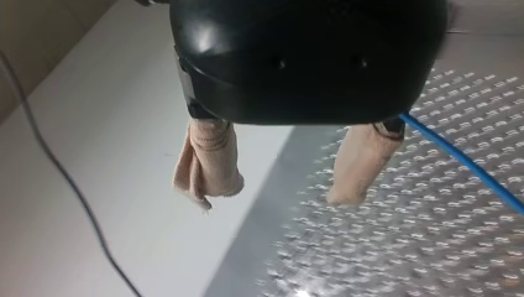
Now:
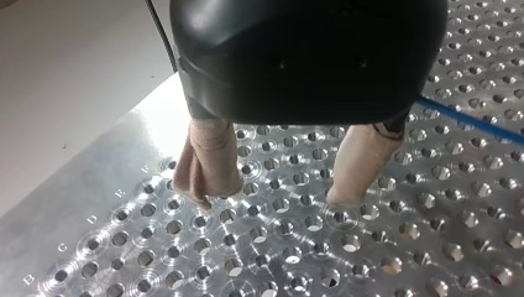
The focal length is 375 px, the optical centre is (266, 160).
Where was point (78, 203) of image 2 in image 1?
out of view
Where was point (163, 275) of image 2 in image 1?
out of view
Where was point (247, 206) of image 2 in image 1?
out of view
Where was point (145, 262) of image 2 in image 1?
out of view
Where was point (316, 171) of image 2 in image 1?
out of view
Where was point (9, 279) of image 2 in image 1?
out of view
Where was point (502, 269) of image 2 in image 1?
out of view
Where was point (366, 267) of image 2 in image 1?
out of view
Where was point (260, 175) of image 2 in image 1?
out of view
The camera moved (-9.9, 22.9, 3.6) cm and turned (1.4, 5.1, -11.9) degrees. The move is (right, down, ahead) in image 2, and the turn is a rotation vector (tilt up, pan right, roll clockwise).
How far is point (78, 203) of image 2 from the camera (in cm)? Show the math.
In image 1: out of view, so can't triangulate
Estimated depth: about 21.5 cm
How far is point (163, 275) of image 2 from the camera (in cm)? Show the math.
In image 1: out of view, so can't triangulate
Estimated depth: about 18.1 cm
